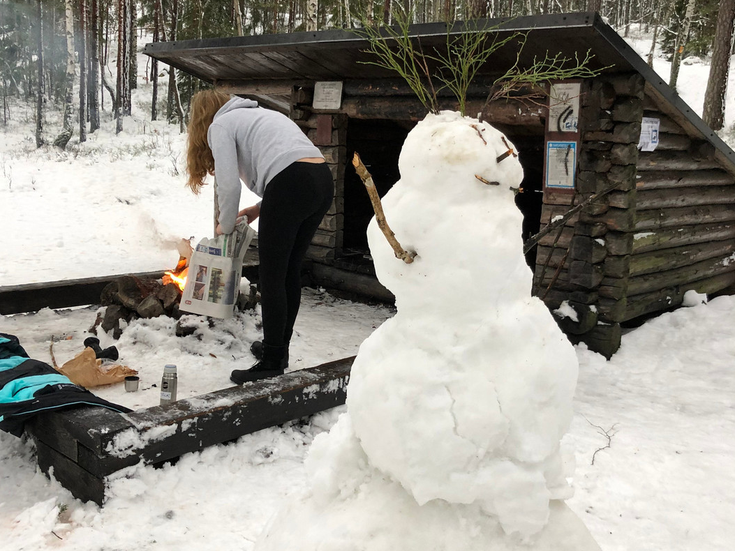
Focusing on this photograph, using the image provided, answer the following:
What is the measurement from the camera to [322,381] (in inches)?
133

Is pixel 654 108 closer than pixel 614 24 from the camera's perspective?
Yes

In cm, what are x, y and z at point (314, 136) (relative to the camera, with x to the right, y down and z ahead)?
(-58, -153, 674)

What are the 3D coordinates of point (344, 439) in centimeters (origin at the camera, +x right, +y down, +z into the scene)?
(-6, 43, 159)

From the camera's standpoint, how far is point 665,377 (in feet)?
15.3

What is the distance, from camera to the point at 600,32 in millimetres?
3936

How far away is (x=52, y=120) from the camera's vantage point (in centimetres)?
2186

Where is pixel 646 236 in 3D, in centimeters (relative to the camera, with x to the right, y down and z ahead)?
(241, -34, 529)

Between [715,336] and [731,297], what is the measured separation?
4.61ft

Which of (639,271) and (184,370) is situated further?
(639,271)

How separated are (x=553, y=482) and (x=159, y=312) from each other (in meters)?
3.96

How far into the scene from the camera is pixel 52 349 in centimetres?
420

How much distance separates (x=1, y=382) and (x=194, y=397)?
0.90m

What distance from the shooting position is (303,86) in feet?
21.7

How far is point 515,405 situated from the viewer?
1.37 m

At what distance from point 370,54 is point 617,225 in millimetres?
2548

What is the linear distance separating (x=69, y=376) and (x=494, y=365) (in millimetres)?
3161

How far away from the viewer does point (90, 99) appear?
1999 cm

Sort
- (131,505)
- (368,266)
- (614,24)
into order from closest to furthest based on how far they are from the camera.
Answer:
(131,505) < (368,266) < (614,24)

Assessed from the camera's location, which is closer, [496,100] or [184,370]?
[184,370]

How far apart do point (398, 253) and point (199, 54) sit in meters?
5.87

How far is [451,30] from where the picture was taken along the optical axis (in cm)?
435

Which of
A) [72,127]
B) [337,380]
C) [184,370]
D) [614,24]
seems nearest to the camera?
[337,380]
